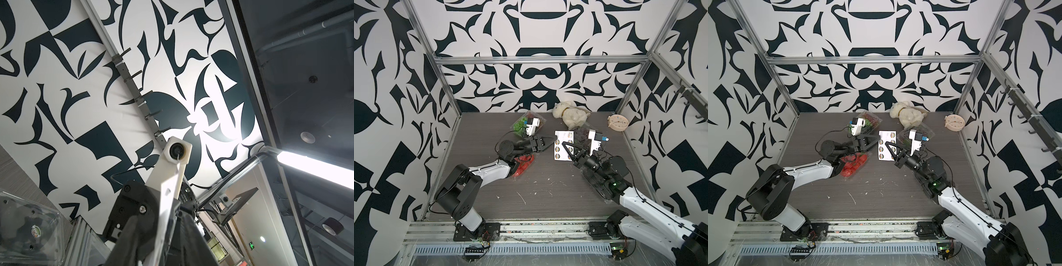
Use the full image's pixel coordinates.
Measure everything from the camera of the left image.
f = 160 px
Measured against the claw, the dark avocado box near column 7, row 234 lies left.
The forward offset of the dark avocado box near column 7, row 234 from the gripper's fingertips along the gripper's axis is 114 millimetres.
